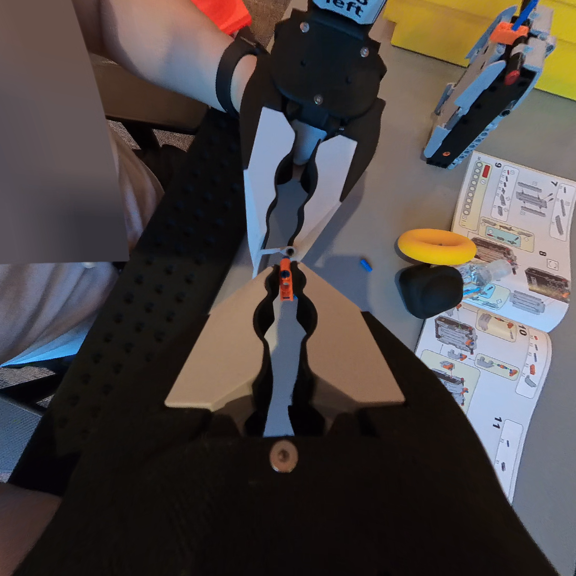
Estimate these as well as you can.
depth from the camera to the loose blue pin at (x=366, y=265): 26.3 cm.
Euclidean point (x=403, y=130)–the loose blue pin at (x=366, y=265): 17.9 cm.
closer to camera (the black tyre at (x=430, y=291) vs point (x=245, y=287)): Point (x=245, y=287).
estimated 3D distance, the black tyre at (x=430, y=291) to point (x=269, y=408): 19.1 cm.
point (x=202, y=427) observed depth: 6.0 cm.
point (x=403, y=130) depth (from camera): 29.4 cm.
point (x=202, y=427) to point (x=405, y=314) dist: 24.8 cm.
